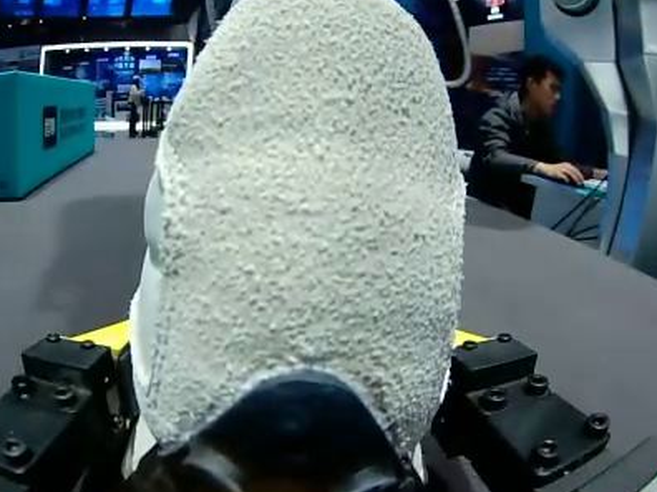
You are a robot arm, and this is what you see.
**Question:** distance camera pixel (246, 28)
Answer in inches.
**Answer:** Roughly 2.1 inches from the viewpoint.

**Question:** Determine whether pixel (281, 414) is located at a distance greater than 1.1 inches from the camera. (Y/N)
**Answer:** Y

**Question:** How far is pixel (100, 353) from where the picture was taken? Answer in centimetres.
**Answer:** Depth: 6.6 centimetres.

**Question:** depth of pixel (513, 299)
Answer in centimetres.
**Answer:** Somewhere near 22.0 centimetres.

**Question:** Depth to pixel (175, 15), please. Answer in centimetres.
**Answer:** Depth: 433.0 centimetres.

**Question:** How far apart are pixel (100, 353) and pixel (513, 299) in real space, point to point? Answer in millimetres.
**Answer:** Somewhere around 237 millimetres.

